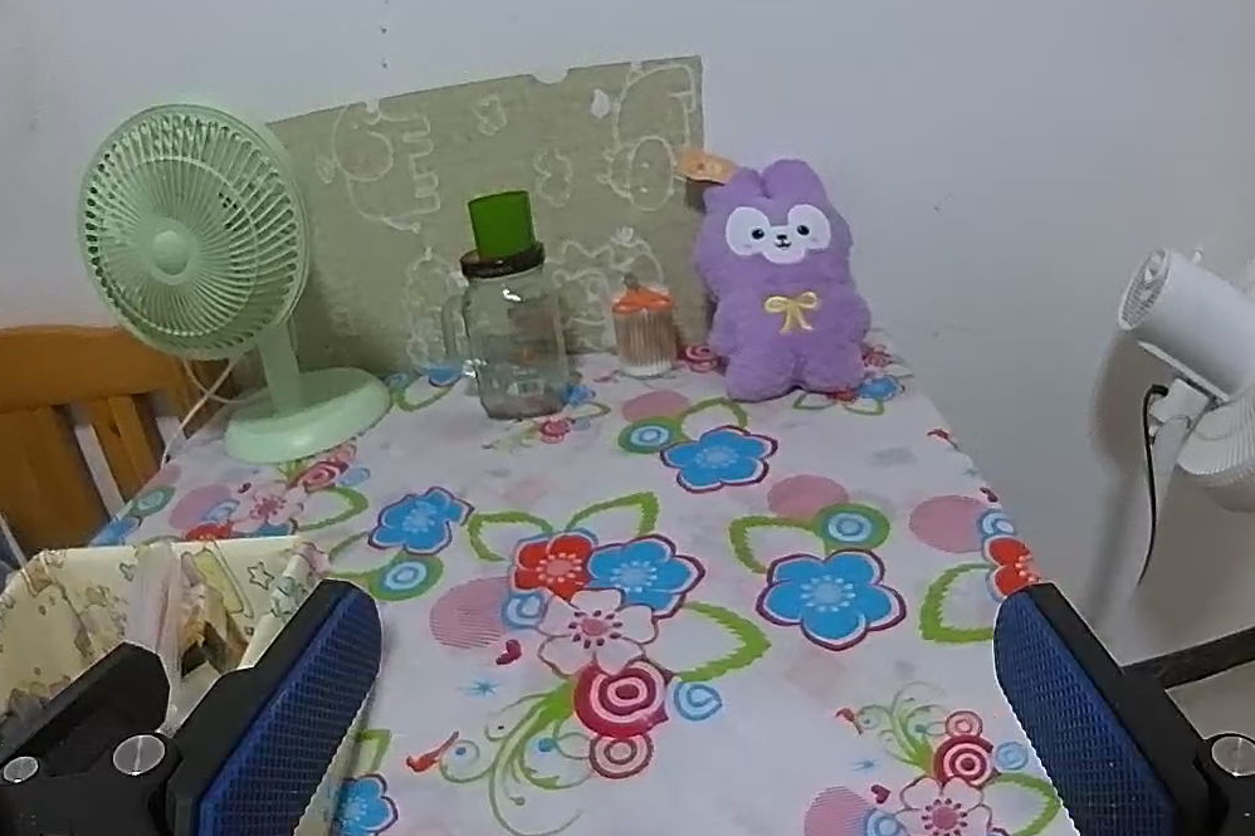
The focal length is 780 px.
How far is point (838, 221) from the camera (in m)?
0.67
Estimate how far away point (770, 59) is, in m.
0.68
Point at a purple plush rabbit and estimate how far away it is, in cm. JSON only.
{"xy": [771, 252], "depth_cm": 64.2}
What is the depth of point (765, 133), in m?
0.71
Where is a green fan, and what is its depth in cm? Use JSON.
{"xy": [191, 216], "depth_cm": 48.9}
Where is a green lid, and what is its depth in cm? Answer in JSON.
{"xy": [499, 216], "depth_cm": 60.3}
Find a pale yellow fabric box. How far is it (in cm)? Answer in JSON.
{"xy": [59, 614], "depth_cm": 31.7}
